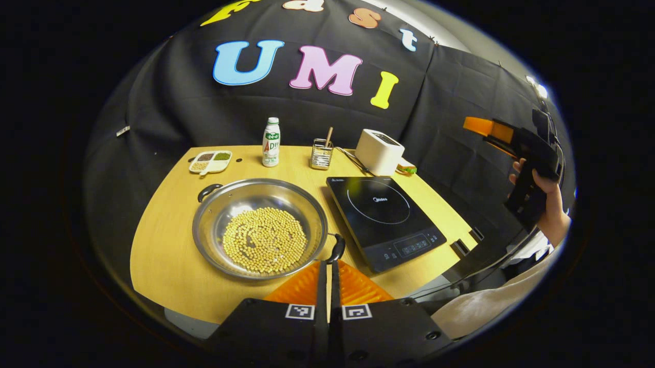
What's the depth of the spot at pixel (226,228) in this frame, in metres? around 0.312 m
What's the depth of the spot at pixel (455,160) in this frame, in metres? around 0.994 m
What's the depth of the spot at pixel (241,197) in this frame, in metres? around 0.372 m
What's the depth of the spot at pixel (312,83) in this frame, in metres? around 0.703 m
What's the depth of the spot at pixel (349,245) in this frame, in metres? around 0.367 m
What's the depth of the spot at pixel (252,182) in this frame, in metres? around 0.381 m
